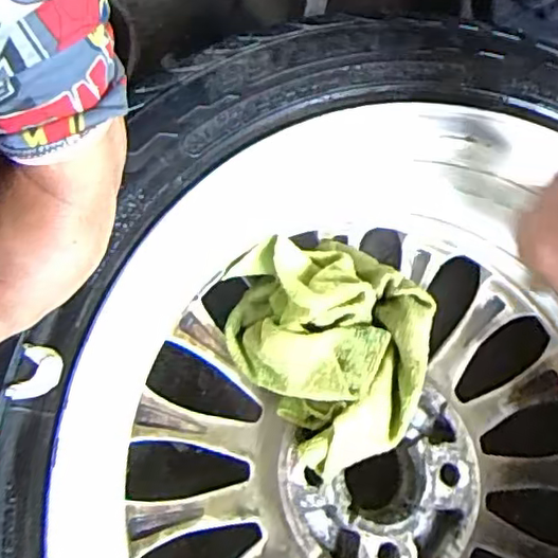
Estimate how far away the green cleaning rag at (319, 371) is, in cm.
47.1
